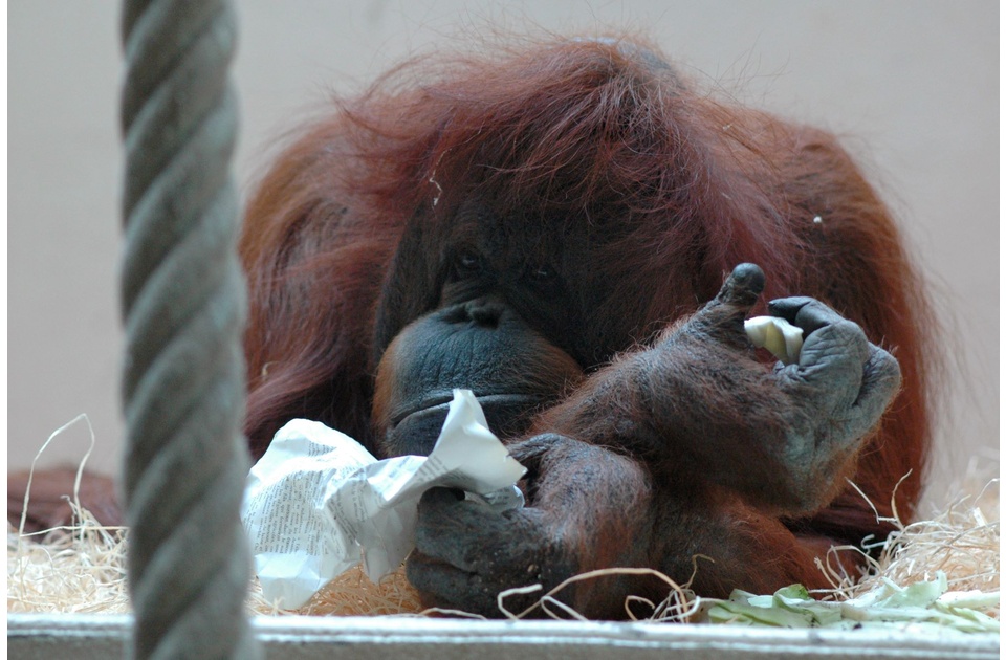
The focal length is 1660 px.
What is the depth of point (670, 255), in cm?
163.0
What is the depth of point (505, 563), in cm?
129.6
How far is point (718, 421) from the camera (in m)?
1.373
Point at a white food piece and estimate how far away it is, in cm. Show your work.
Position in the image: (775, 336)
Endpoints: (745, 321), (799, 350)
Size in pixels = sqrt((799 - 745)^2 + (350 - 321)^2) = 61 px
Real size ≈ 5.1 cm
Depth = focal length * real size / size in pixels = 1660 * 5.1 / 61 = 138.8 cm
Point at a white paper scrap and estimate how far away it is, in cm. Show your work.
Position in the image: (361, 499)
Endpoints: (249, 539), (503, 446)
Size in pixels = sqrt((503 - 249)^2 + (539 - 446)^2) = 270 px
Real size ≈ 22.7 cm
Depth = focal length * real size / size in pixels = 1660 * 22.7 / 270 = 139.6 cm
